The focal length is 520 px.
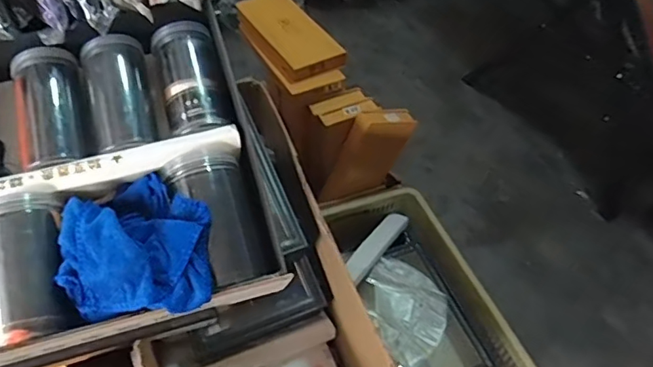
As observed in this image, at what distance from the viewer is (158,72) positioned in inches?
19.88

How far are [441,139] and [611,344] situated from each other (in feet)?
2.401

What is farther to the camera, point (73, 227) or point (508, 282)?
point (508, 282)

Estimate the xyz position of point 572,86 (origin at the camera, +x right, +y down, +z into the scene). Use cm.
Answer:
(75.0, -30.5, 171.3)

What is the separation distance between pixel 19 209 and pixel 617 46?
5.013 ft

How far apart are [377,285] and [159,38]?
2.815 feet

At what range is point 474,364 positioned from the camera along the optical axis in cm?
116.5

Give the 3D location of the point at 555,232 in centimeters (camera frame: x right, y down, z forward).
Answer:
(65.4, 13.8, 163.6)

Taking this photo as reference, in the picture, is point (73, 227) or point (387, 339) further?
point (387, 339)

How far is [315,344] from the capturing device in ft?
3.288

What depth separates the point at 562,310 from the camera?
4.960 ft

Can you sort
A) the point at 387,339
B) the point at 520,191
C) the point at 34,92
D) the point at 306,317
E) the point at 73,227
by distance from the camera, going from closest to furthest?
1. the point at 73,227
2. the point at 34,92
3. the point at 306,317
4. the point at 387,339
5. the point at 520,191

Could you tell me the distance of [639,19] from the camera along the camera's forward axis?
136.2 cm

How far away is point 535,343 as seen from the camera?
143.9 centimetres

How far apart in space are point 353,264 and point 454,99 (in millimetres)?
991

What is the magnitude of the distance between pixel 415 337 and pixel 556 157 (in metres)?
0.971

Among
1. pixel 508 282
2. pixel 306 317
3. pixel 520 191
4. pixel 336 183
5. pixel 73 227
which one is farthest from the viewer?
pixel 520 191

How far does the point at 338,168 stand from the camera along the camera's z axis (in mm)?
1281

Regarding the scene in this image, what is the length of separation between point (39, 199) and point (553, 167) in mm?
1710

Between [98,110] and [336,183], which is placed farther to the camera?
[336,183]

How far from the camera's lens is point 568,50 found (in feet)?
5.384

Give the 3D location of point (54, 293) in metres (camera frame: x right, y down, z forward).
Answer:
(-0.219, 0.089, 0.404)

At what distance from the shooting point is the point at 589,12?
1497mm
